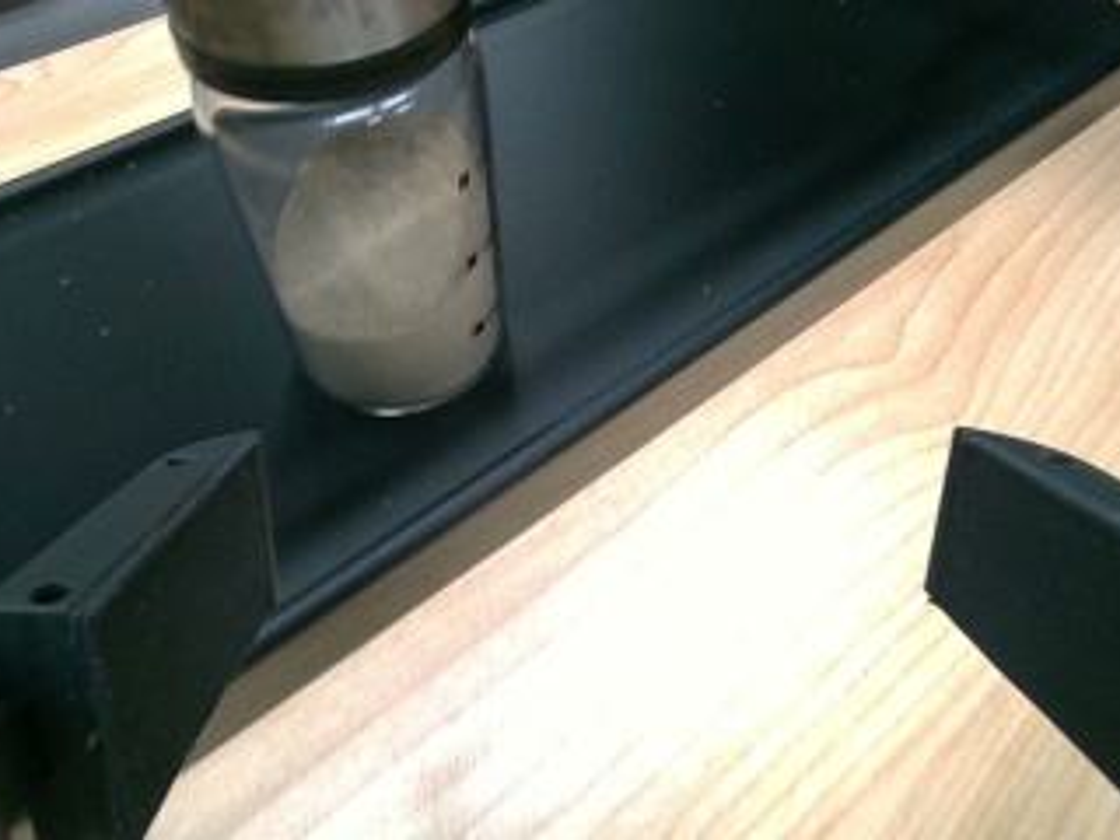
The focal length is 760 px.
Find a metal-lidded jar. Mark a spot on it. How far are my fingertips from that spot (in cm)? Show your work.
Where the fingertips would meet: at (583, 470), depth ~ 11.4 cm
Metal-lidded jar: at (341, 103), depth ~ 13.2 cm
Forward = object depth - fingertip depth = 13.2 - 11.4 = 1.8 cm
Right of the fingertips ~ -4.0 cm
Down from the fingertips ~ -6.3 cm
Straight-line distance = sqrt(forward**2 + right**2 + down**2) = sqrt(1.8**2 + (-4.0)**2 + (-6.3)**2) = 7.7 cm
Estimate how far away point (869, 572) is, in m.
0.17
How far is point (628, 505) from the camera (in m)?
0.18
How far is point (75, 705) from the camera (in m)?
0.06
